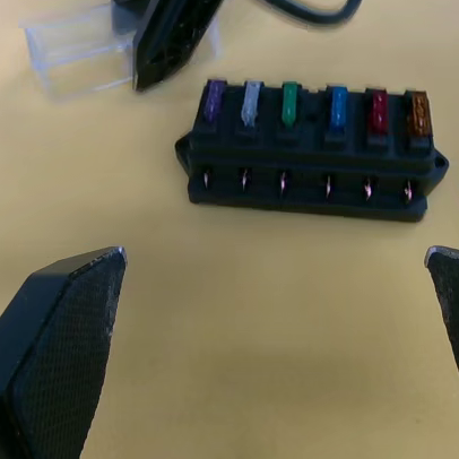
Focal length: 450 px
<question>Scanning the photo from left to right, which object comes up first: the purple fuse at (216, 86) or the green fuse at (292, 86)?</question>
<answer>the purple fuse</answer>
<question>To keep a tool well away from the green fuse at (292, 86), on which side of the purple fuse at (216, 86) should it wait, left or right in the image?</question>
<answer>left</answer>
